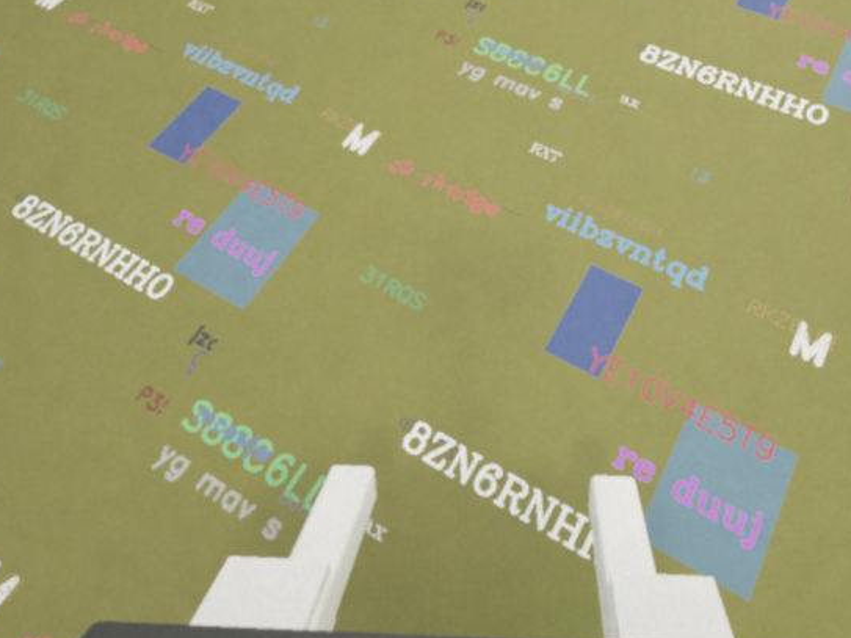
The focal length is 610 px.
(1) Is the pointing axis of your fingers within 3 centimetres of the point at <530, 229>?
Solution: no
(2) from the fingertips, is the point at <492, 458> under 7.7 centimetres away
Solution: yes
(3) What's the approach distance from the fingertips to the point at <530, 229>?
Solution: around 10.9 centimetres
